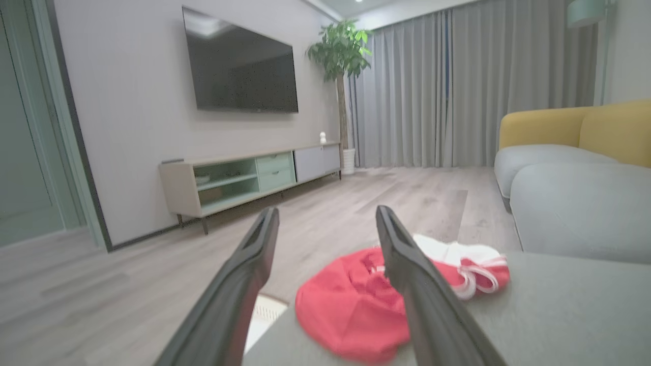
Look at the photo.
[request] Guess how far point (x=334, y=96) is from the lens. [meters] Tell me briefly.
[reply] About 3.68m from the camera.
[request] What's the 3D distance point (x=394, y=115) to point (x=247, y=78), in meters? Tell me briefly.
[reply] About 2.37m, straight-line.
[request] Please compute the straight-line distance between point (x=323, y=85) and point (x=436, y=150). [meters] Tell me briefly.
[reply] Roughly 1.86m in a straight line.
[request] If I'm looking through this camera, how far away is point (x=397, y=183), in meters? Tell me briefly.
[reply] About 2.80m.
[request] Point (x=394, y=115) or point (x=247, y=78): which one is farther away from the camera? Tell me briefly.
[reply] Farther: point (x=394, y=115)
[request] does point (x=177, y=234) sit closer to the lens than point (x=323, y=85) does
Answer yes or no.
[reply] yes
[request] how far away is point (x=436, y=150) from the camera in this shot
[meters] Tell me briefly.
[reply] Roughly 3.60m from the viewpoint.
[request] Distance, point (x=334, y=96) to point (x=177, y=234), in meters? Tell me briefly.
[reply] They're about 2.84m apart.
